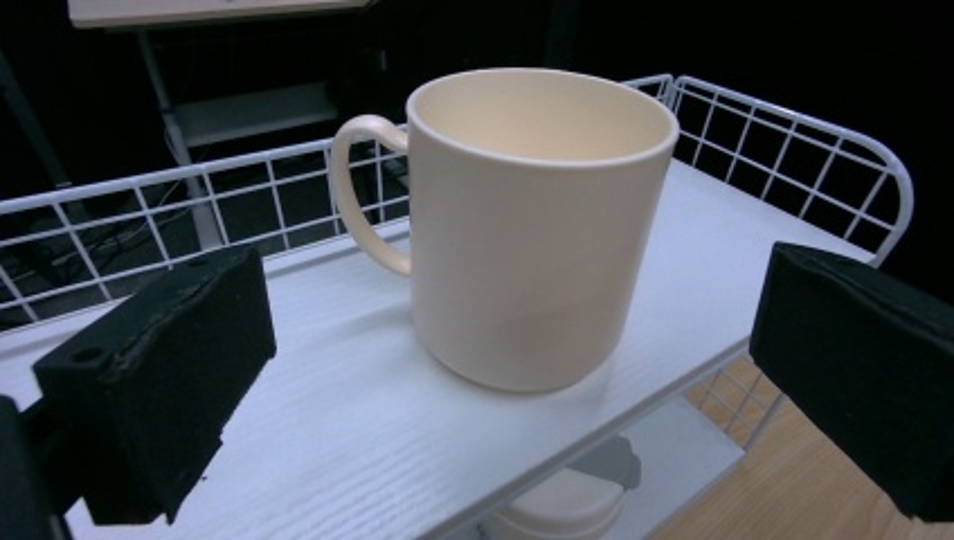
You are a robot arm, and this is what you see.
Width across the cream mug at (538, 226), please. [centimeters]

about 11.2 centimetres

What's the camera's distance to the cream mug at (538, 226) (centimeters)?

about 12.7 centimetres

